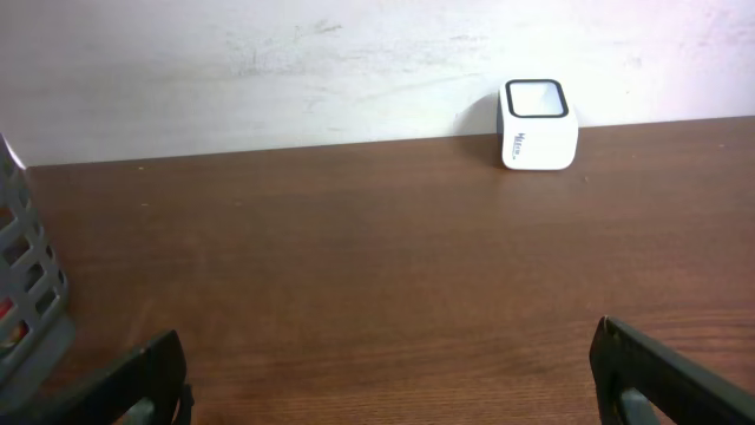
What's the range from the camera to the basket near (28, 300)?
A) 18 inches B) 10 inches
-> B
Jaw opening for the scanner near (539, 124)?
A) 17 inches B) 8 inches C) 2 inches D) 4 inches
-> D
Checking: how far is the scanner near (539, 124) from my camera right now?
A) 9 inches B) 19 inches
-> B
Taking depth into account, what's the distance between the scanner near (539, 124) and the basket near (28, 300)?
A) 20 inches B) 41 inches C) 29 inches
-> A
